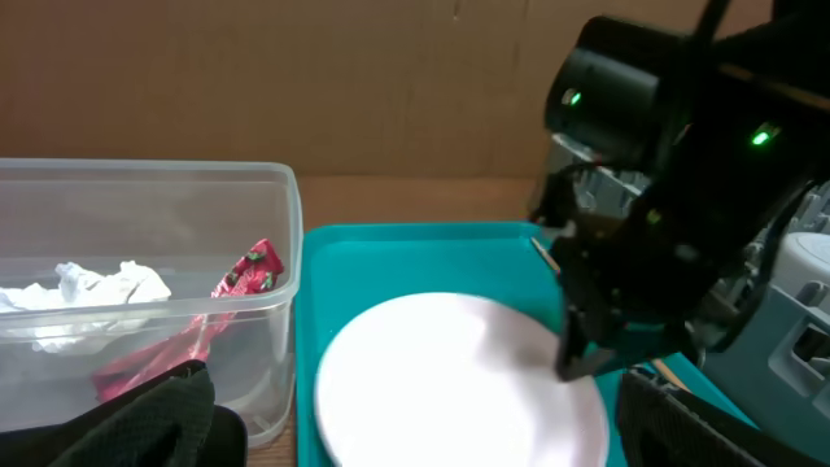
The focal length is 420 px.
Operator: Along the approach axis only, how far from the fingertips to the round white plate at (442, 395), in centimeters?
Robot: about 14.1 centimetres
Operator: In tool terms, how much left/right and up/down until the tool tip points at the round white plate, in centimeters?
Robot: right by 1.9 centimetres, then down by 15.4 centimetres
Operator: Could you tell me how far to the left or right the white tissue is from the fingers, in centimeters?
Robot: left by 22.5 centimetres
